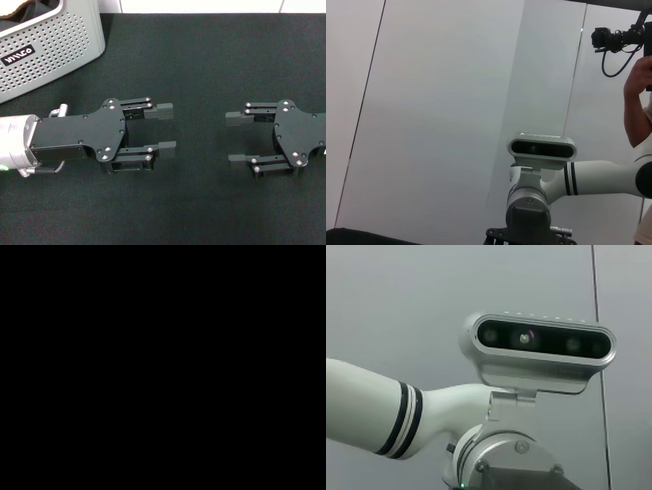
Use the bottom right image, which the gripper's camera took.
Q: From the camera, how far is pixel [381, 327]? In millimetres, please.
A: 776 millimetres
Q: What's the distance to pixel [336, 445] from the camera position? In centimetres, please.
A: 78.4 centimetres
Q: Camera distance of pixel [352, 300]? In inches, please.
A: 30.3 inches
